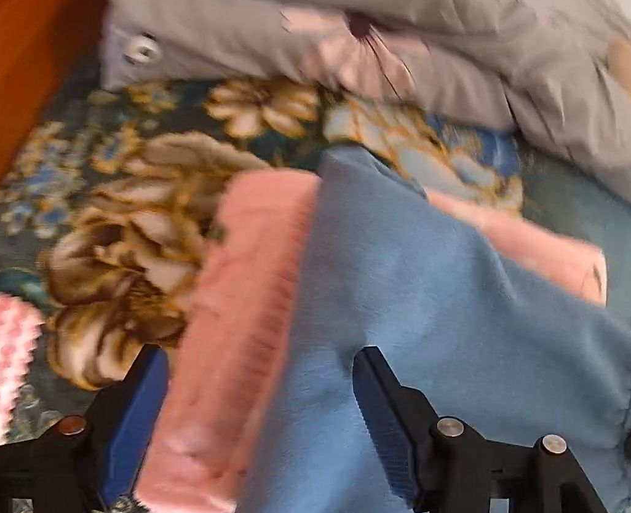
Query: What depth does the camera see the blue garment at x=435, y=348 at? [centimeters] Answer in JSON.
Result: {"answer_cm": 13.9}
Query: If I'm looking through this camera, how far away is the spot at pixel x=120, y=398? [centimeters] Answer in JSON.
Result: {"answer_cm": 7.7}
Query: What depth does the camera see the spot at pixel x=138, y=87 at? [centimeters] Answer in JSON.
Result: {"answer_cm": 27.8}
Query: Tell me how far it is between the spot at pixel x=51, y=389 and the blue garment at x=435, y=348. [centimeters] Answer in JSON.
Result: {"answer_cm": 22.9}
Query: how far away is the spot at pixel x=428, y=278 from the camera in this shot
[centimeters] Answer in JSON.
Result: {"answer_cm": 13.6}
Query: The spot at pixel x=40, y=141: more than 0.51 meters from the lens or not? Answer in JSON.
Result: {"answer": false}
